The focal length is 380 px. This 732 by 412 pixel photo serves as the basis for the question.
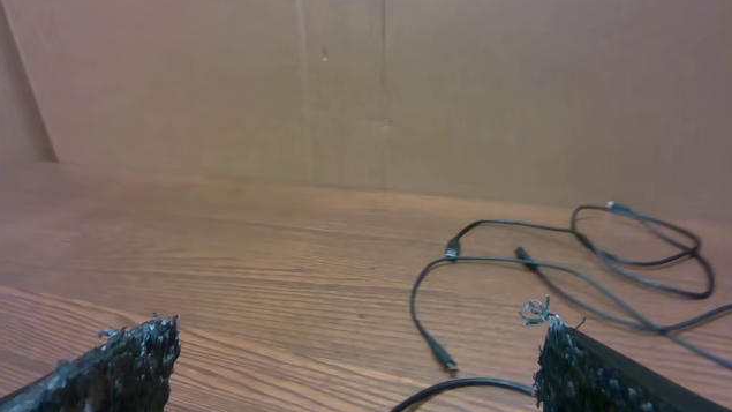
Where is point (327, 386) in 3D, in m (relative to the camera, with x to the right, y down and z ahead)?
(-0.031, 0.144, 0.299)

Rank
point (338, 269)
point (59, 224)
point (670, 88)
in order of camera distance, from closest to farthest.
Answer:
point (338, 269) < point (670, 88) < point (59, 224)

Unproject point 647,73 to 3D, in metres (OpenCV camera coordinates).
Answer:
(0.368, -0.173, 0.486)

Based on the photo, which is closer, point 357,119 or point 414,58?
point 414,58

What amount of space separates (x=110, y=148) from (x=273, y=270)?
0.629m

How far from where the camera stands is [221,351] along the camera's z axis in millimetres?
336

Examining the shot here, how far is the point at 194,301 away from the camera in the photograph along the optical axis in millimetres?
400

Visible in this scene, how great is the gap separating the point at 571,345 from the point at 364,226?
0.461 m

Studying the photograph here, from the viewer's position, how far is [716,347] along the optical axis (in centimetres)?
32.3

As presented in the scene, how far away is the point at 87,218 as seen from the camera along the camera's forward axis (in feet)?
1.967

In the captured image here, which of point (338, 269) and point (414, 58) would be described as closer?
point (338, 269)

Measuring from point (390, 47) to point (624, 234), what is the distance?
421mm

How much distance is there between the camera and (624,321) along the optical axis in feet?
1.156

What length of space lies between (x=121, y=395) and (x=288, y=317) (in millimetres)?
308

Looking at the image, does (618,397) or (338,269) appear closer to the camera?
(618,397)

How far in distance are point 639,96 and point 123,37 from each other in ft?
2.843

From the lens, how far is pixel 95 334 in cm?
35.9

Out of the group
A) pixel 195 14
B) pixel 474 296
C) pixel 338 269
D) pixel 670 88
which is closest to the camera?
pixel 474 296

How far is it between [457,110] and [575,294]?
1.025 ft

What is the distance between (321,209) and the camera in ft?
1.976

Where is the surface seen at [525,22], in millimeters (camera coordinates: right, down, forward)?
(215, -248, 503)

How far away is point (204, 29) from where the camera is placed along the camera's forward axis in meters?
0.642

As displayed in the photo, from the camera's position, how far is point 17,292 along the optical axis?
0.423 meters
